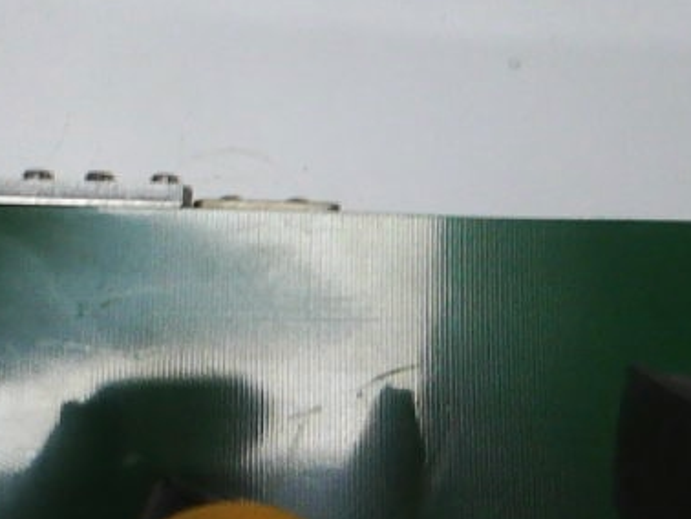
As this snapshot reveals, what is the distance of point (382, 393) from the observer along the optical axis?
0.640ft

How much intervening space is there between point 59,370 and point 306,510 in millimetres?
59

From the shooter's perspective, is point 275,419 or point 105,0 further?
point 105,0

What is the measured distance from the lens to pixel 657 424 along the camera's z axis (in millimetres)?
99

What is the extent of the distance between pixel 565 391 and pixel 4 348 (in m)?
0.120

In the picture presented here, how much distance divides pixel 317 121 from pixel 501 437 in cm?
11.5

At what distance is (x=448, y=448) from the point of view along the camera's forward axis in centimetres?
19.5

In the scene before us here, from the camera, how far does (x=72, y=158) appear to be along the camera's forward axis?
0.254 metres

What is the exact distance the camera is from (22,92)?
0.257m

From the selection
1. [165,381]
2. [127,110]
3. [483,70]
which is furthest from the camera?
[483,70]

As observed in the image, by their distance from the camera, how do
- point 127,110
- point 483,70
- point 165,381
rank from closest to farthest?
point 165,381 < point 127,110 < point 483,70

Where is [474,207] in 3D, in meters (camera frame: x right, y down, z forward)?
(0.038, -0.016, 0.269)

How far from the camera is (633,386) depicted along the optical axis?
0.104 m

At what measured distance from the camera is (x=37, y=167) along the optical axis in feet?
0.830

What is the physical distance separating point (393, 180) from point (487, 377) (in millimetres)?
86

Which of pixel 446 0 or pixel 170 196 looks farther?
pixel 446 0

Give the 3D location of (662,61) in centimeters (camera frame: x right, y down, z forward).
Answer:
(10.0, -6.3, 28.9)

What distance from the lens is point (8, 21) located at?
0.859 feet

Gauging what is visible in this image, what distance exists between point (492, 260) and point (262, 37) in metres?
0.114

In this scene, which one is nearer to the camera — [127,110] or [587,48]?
[127,110]

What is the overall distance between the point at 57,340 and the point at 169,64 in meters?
0.110

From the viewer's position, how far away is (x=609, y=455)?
200mm

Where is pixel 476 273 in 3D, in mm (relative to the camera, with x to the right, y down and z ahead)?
(29, 3, 202)
